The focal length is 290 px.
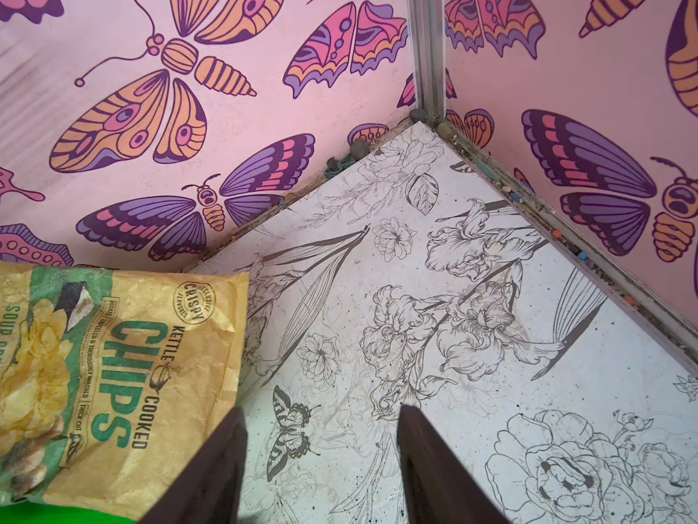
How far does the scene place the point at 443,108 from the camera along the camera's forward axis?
501 mm

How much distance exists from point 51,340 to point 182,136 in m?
0.267

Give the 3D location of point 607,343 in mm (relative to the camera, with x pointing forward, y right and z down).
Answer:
(296, 237, 71)

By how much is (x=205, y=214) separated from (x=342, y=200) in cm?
23.2

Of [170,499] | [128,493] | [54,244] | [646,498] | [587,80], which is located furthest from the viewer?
[54,244]

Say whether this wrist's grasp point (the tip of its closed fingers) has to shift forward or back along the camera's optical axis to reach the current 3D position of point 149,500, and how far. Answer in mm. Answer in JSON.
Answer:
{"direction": "forward", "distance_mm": 133}

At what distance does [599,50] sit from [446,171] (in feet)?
0.621

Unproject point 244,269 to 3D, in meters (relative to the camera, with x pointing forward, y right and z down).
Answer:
(0.461, -0.170, 0.010)

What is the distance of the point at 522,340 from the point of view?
31.5 cm

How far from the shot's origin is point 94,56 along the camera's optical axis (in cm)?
28.7

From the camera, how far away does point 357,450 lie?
1.029 feet

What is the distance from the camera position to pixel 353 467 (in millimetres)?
309

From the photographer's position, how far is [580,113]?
30.0cm

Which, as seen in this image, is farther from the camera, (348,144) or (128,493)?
(348,144)

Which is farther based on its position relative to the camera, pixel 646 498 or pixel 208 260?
pixel 208 260

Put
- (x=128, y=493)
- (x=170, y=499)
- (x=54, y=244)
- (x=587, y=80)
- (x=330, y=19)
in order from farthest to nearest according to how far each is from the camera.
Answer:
(x=54, y=244)
(x=330, y=19)
(x=587, y=80)
(x=128, y=493)
(x=170, y=499)

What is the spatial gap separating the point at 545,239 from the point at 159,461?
434 mm

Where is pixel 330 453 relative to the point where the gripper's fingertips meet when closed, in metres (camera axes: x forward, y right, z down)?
(0.223, -0.014, 0.142)

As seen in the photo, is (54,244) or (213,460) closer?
(213,460)

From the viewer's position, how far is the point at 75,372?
250 millimetres

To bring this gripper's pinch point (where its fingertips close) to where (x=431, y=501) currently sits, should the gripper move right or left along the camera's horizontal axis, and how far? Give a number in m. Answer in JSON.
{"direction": "right", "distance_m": 0.027}

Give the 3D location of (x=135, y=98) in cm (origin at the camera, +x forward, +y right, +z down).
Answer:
(32.8, -25.7, -18.3)

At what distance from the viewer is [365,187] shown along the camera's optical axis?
1.501 ft

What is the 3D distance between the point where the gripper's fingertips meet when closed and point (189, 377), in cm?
22.8

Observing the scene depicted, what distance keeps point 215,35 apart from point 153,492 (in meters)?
0.430

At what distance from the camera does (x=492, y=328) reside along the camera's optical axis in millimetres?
327

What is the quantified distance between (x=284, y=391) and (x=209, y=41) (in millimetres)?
398
